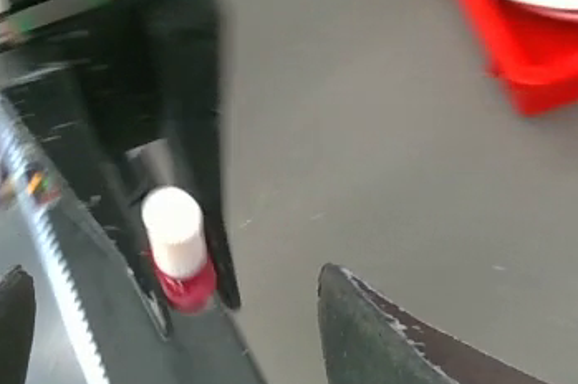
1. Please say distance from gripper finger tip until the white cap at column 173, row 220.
0.029 metres
